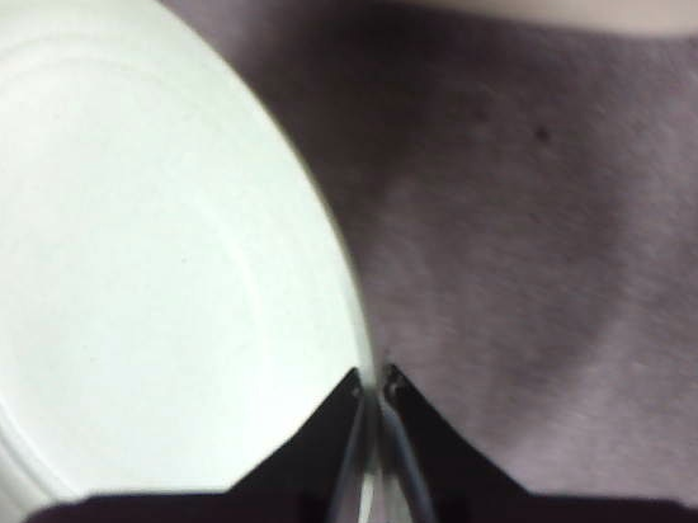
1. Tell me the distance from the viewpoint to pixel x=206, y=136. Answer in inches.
6 in
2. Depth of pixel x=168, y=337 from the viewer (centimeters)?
18 cm
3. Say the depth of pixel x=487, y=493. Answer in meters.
0.08 m
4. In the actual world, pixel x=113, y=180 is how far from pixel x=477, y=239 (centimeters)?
13 cm
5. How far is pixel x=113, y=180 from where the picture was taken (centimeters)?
17 cm
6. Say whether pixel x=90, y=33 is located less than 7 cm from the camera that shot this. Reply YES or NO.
NO
